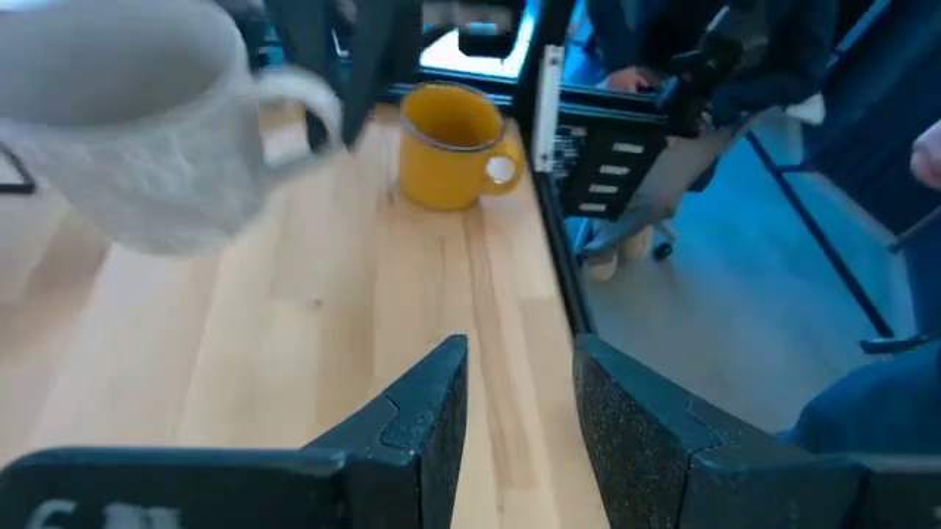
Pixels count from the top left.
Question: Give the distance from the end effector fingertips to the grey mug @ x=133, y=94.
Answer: 0.197 metres

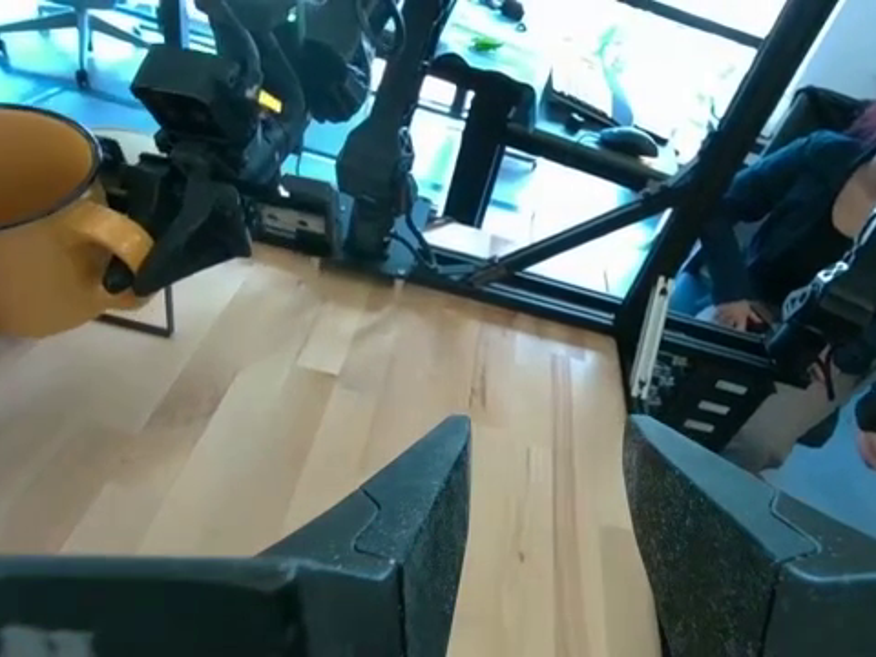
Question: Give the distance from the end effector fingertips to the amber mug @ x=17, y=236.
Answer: 0.323 metres

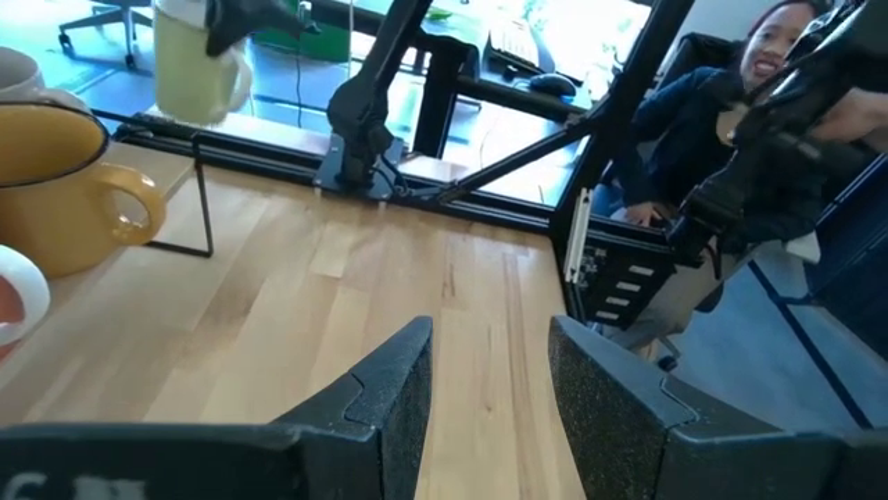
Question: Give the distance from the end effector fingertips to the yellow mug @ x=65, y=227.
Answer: 0.370 metres

